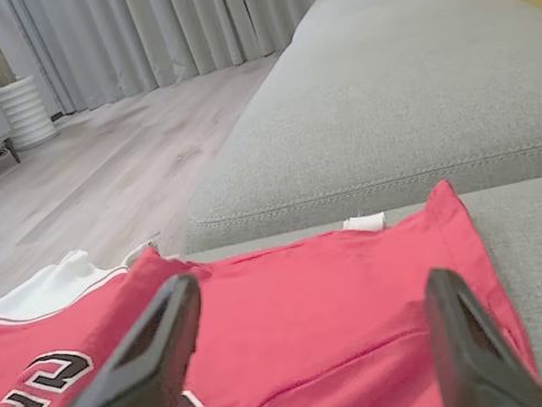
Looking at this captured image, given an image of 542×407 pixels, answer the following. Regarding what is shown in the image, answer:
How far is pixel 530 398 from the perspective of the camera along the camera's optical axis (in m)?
0.072

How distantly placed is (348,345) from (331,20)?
4.270ft

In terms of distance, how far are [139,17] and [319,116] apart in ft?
10.788

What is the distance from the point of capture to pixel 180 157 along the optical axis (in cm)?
212.9

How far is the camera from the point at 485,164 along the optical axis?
1.677ft

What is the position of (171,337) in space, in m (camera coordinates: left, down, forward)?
(0.016, 0.022, 0.090)

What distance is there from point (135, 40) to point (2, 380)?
3.663 metres

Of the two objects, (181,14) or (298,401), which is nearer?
(298,401)

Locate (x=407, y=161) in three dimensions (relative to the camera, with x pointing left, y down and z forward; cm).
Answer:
(-13.3, -4.0, 54.0)

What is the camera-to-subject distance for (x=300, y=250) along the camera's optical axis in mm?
349

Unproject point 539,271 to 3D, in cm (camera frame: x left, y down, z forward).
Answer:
(-12.8, 3.2, 25.6)

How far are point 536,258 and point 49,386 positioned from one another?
25.1cm

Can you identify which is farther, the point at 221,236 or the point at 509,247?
the point at 221,236

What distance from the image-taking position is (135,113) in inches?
126.92

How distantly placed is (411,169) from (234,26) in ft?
10.708

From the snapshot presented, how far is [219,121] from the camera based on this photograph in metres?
2.450

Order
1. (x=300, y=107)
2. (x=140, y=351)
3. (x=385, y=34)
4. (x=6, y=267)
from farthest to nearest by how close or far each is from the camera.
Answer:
(x=6, y=267) > (x=385, y=34) > (x=300, y=107) > (x=140, y=351)

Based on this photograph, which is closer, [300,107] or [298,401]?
[298,401]

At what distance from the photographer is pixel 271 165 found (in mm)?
615

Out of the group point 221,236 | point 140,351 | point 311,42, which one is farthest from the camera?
point 311,42

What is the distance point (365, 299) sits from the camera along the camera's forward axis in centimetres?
27.4

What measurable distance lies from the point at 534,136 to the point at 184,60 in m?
3.437

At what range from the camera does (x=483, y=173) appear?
0.511 m
